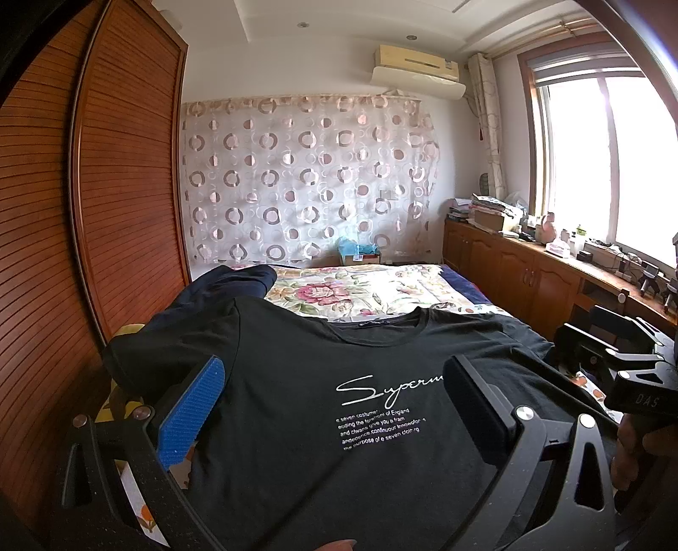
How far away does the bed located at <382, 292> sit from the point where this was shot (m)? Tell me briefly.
It's roughly 1.24 m from the lens.

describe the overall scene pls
A bedroom with a dark T-shirt with white lettering spread out on a bed that has floral bedding. There's a slatted brown wooden door or panel on the left, a patterned curtain on the back wall, and a window above wooden cabinets on the right. Gripper jaws and part of a hand show at the edges.

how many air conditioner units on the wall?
One

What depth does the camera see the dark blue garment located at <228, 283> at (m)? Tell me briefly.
Roughly 0.41 m.

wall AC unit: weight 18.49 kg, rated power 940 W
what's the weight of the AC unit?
18.49 kg

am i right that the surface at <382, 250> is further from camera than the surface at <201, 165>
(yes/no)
Yes.

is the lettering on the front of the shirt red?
No, it's white

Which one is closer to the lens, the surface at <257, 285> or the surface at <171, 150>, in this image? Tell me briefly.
The nearer one is the surface at <257, 285>.

